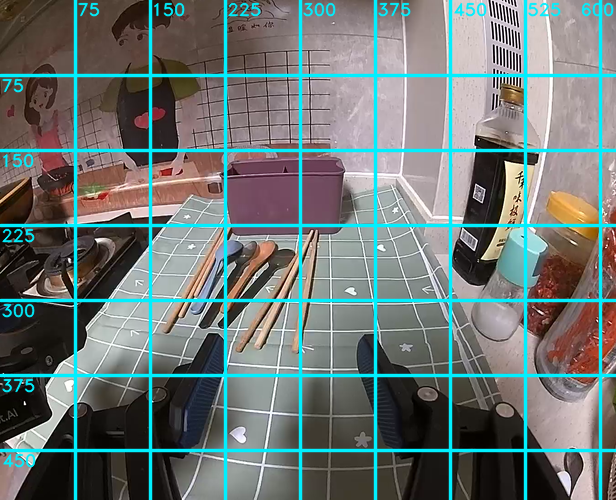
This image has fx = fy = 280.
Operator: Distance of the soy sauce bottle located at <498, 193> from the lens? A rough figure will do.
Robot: The soy sauce bottle located at <498, 193> sits about 27 cm away.
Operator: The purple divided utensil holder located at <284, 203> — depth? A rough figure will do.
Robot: Somewhere near 43 cm.
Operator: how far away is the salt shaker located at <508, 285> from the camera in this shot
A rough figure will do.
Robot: It's roughly 23 cm from the lens.
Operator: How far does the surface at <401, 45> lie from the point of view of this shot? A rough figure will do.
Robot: Maybe 41 cm.
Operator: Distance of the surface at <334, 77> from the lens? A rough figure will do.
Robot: Estimated at 46 cm.
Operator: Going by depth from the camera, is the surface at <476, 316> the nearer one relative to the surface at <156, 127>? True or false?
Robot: true
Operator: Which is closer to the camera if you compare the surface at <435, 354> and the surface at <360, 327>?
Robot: The surface at <435, 354>, I think.
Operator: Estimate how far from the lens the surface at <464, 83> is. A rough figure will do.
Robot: Roughly 29 cm.
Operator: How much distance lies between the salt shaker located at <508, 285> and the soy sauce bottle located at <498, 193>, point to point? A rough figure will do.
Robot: Around 11 cm.
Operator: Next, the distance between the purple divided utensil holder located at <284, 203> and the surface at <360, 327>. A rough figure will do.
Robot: Estimated: 23 cm.
